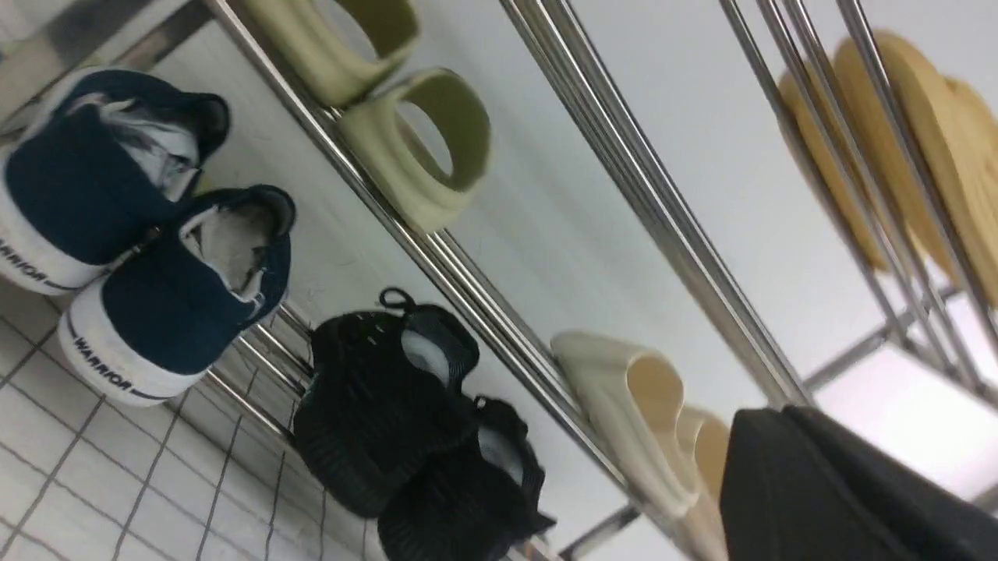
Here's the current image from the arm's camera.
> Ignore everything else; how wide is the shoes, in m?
0.062
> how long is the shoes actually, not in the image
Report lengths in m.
0.143
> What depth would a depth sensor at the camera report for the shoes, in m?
0.328
